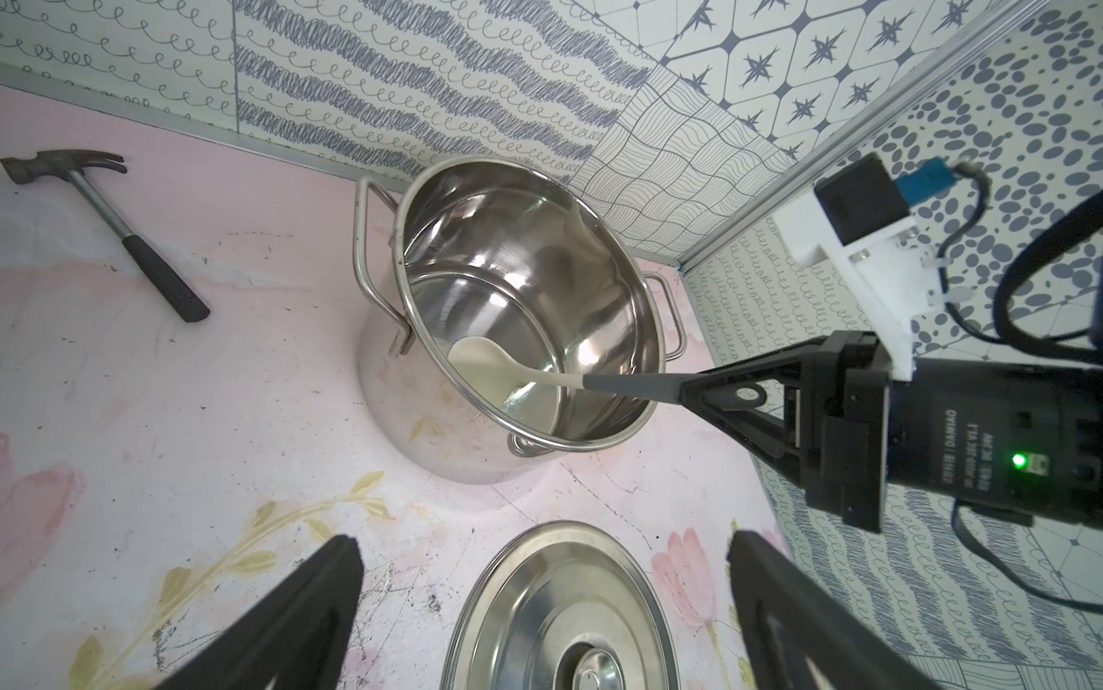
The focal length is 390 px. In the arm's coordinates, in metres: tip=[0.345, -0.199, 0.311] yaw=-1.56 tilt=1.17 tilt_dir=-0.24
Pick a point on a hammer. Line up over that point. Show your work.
Hammer: at (120, 222)
Spot straight below the gripper: (351, 612)
Gap right in the image ≈ -0.249 m
Gap up in the image ≈ 0.241 m
Image right, in the arm's axes = (cos(yaw), sin(yaw)) = (cos(-1.56), sin(-1.56)) = (0.011, -1.000)
Image up, in the arm's axes = (-sin(yaw), cos(yaw)) = (1.000, 0.011)
Move = gap right · image right + gap up · image up = -0.249 · (0.011, -1.000) + 0.241 · (1.000, 0.011) = (0.238, 0.252) m
Goal = tip + move = (0.345, -0.199) + (0.238, 0.252) = (0.583, 0.053) m
Length of the move = √(0.238² + 0.252²) = 0.347 m
Lined up before the move (within 0.02 m)? 0.347 ≥ 0.02, so no
